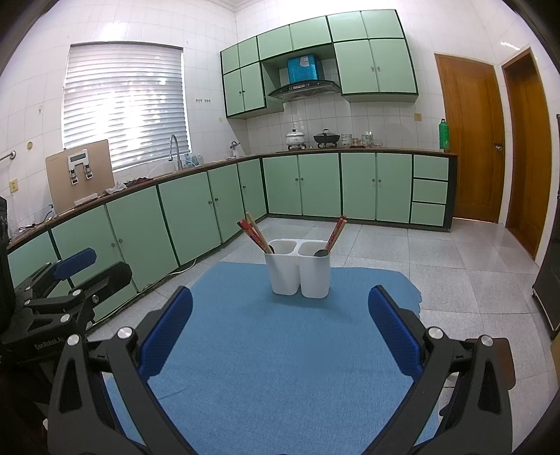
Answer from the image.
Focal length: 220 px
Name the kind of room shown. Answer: a kitchen
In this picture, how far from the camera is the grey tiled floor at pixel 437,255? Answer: 1.40 m.
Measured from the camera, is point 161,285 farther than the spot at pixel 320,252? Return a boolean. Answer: True
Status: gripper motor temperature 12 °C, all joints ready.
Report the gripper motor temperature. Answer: 12 °C
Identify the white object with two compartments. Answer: a utensil holder
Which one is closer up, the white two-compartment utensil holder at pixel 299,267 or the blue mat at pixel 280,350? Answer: The blue mat.
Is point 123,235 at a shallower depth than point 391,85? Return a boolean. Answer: True
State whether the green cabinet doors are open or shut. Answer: shut
